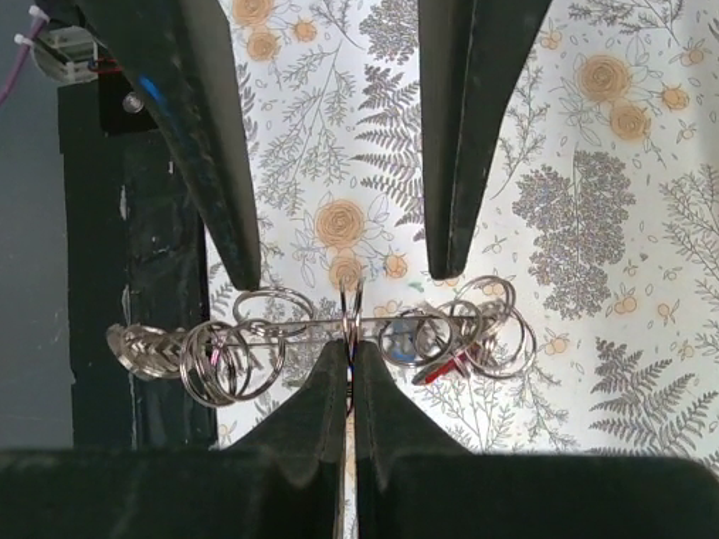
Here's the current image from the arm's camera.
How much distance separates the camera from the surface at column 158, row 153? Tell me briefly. Maybe 48.7cm.
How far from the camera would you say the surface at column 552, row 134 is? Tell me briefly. 44.0cm or so.
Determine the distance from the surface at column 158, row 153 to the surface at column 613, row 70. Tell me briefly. They're about 38.3cm apart.
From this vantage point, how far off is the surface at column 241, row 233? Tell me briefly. Approximately 11.3cm.
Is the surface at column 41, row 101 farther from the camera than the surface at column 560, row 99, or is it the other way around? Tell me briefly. the surface at column 41, row 101
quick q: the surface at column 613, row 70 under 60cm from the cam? yes
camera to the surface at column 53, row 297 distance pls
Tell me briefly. 47.9cm from the camera.
